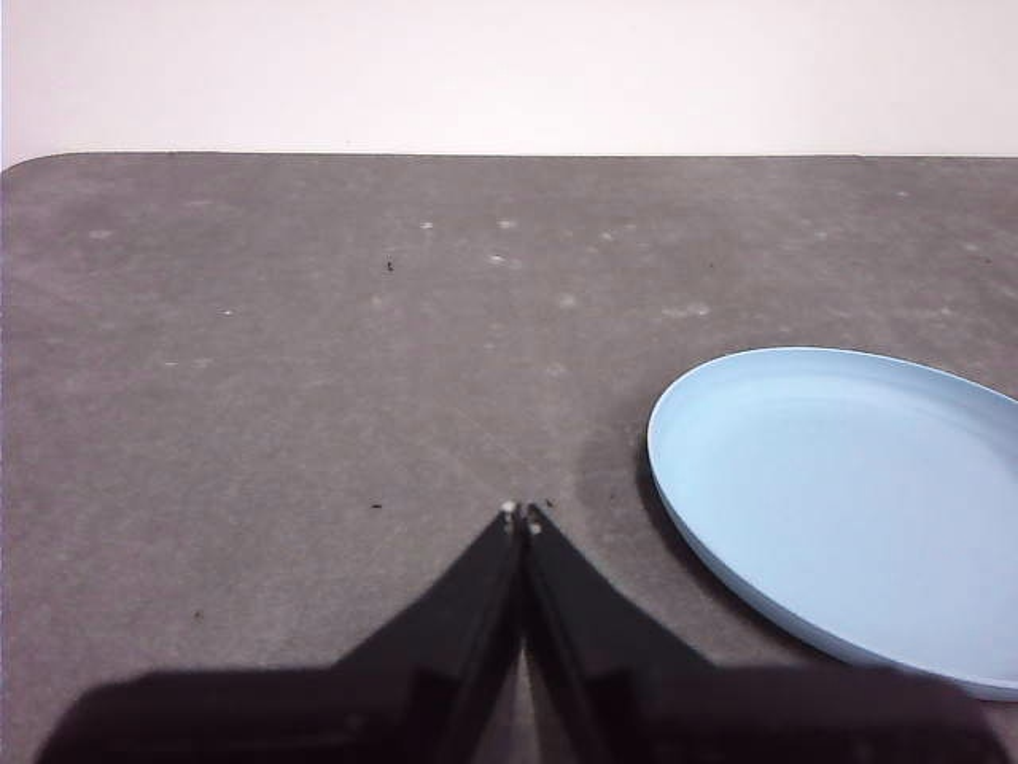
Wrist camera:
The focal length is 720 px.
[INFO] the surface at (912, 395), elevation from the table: 16mm.
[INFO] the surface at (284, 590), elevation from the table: 0mm.
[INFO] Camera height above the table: 213mm.
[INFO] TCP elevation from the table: 118mm.
